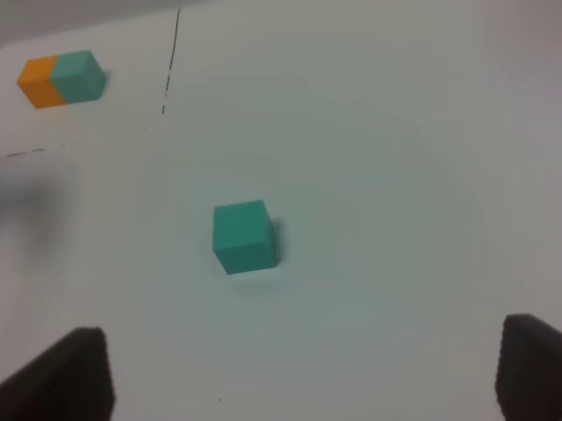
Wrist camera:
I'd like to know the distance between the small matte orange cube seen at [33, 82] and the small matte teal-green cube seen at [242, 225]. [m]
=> about 0.340 m
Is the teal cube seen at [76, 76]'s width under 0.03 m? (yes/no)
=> no
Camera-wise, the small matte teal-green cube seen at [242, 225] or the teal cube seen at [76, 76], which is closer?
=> the small matte teal-green cube
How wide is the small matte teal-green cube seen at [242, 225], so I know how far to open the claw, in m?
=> about 0.052 m
